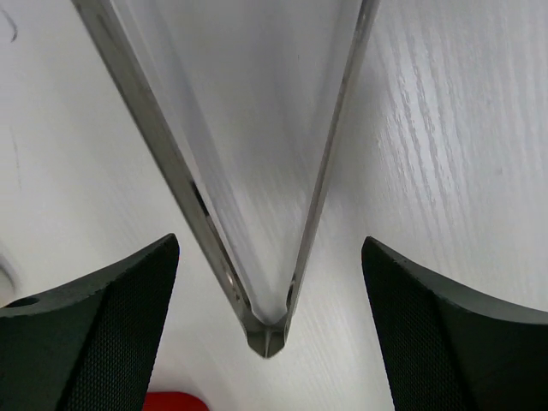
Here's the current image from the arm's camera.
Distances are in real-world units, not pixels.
**Question:** Between the spot at (423, 163) and the spot at (241, 28), what's the distance? A rough figure will do.
**Answer:** 10 cm.

**Question:** More than 10 cm between the camera and the spot at (240, 265)? Answer yes or no.
**Answer:** Yes.

**Question:** For this image, determine the depth of the spot at (241, 28). A rough figure will do.
**Answer:** 14 cm.

**Question:** Is the spot at (173, 44) more in the foreground than the spot at (150, 296)? Answer yes or no.
**Answer:** No.

